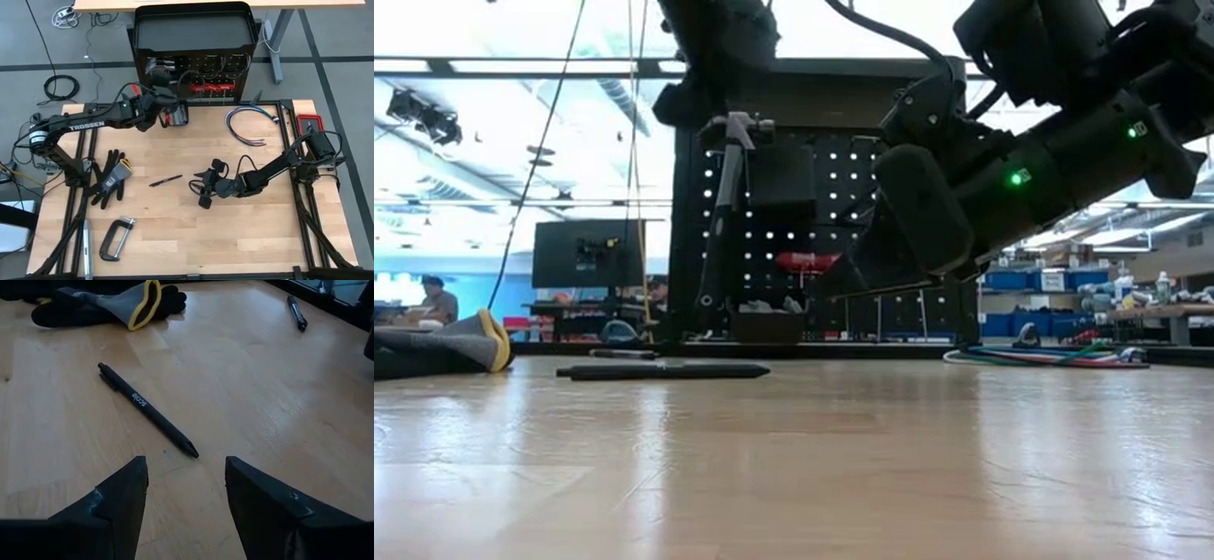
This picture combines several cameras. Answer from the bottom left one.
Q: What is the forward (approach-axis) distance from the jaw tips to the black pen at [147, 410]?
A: Roughly 10.7cm
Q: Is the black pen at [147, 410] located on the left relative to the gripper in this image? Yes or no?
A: Yes
